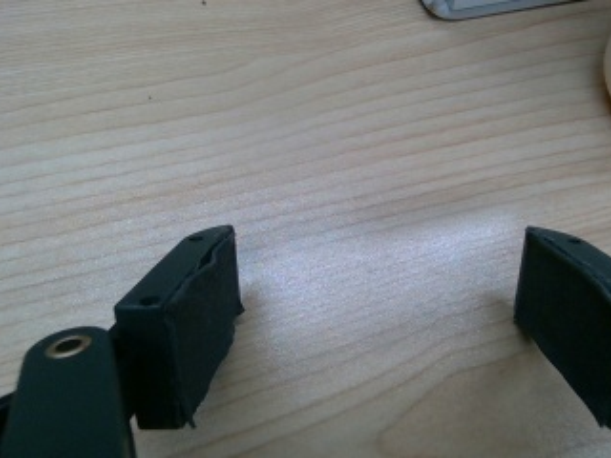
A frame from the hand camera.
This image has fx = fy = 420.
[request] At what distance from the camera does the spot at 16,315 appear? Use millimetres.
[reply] 112 mm
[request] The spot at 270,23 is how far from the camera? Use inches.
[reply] 6.5 in
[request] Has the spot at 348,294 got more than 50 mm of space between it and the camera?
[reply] yes
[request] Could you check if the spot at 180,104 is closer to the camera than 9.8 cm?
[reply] no
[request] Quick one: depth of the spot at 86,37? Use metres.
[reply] 0.166 m
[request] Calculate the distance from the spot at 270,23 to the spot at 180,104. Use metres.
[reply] 0.051 m
